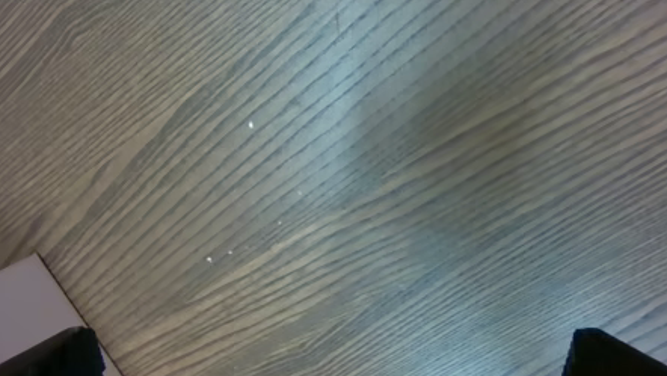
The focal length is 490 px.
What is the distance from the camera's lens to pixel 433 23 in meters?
0.303

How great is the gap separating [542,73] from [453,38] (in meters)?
0.058

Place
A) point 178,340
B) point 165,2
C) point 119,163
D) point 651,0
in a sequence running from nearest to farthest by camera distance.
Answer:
point 651,0 < point 165,2 < point 119,163 < point 178,340

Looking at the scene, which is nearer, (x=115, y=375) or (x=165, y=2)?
(x=165, y=2)

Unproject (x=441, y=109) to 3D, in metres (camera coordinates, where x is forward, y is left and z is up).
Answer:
(0.314, -0.069, 0.051)

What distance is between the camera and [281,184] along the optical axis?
34.2 cm

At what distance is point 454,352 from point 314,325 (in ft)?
0.335

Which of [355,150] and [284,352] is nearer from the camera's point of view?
[355,150]

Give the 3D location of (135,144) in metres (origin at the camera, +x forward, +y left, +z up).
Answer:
(0.353, 0.144, 0.032)

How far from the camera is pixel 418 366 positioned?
0.357m

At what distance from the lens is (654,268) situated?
31.7 centimetres

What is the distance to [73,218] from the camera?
0.375m

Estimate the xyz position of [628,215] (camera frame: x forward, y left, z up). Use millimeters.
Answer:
(312, -187, -17)

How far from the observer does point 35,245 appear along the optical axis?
1.264 ft

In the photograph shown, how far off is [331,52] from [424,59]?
0.060 meters

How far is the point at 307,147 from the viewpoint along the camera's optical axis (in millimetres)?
334

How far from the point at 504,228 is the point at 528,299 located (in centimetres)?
5.3

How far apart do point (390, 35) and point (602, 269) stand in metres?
0.205

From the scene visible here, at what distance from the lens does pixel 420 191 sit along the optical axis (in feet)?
1.078

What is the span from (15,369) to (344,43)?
0.903ft

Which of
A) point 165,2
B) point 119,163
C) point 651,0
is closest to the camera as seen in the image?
point 651,0

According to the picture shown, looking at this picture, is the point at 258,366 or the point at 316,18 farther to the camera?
the point at 258,366

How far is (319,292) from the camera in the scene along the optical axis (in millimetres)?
356
